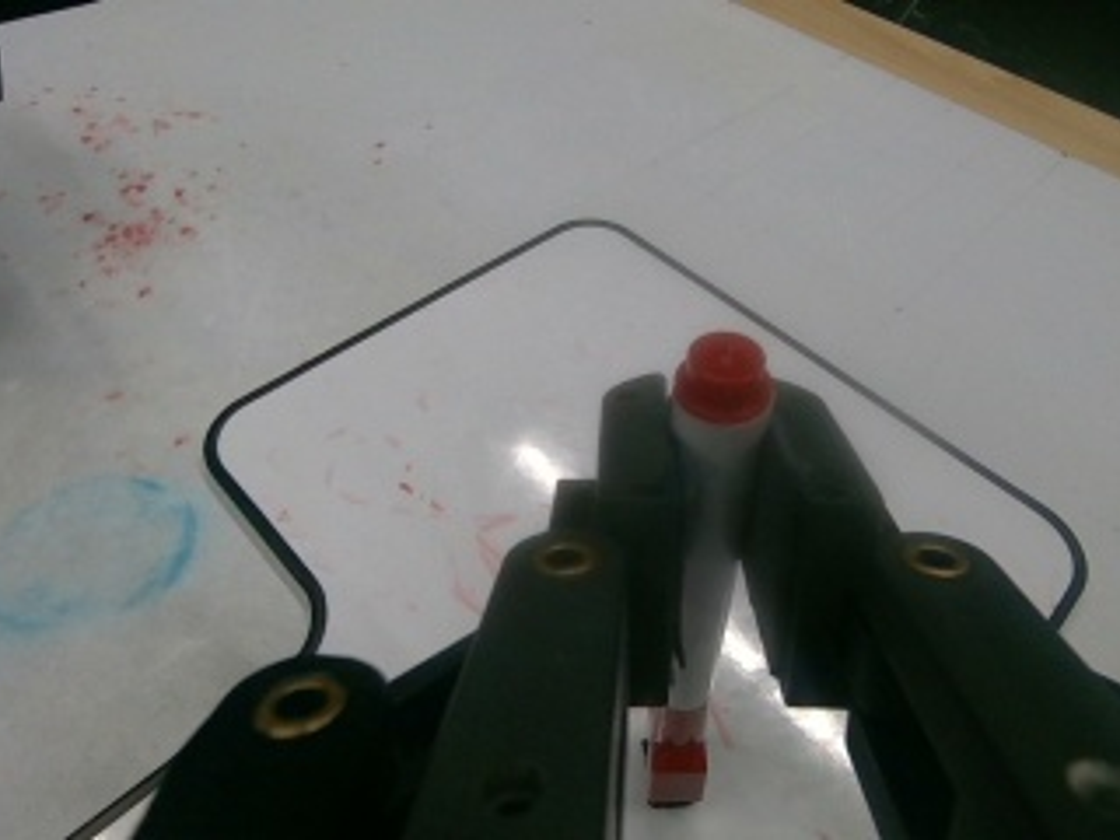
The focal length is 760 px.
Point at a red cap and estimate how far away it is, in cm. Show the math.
Position in the image: (722, 383)
Edges: (677, 378), (771, 378)
Size in the image = 771 - 677 = 94 px
True size ≈ 1.1 cm
Depth = focal length · true size / size in the image = 760 · 1.1 / 94 = 8.9 cm
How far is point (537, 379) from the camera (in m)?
0.235
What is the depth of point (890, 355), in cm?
25.9
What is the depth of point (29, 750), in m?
0.163
